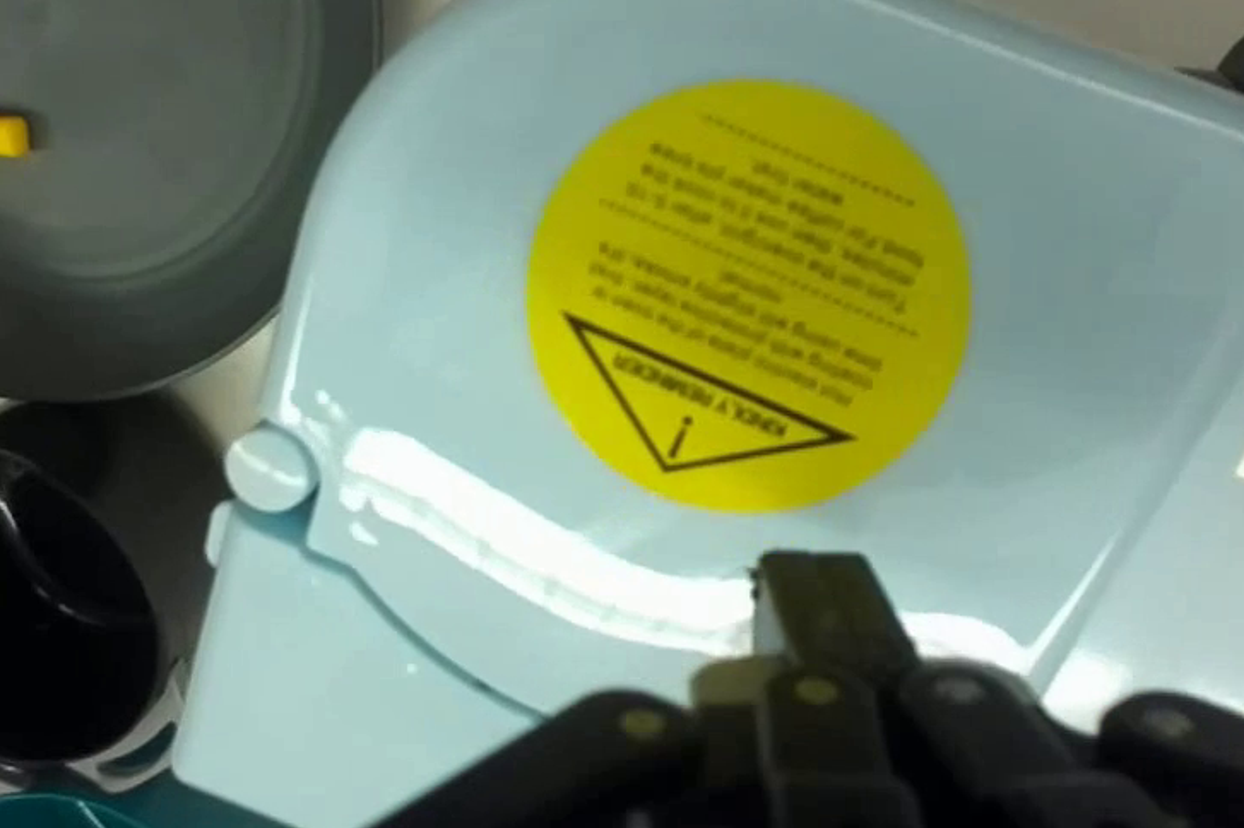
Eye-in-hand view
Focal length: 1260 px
(1) Where the yellow label is the reference, is the grey plate seen at (118, 7) right or left of it in the photo?
Solution: left
(2) Do you think the yellow label is narrow enough for the gripper fingers if they open to 0.03 m?
Solution: no
(3) In camera depth, does carrying the grey plate seen at (118, 7) to the yellow label take it farther from the lens or closer to the lens?
Solution: closer
(4) To get to the grey plate seen at (118, 7), does the yellow label need to travel up or down in the frame?
Solution: up
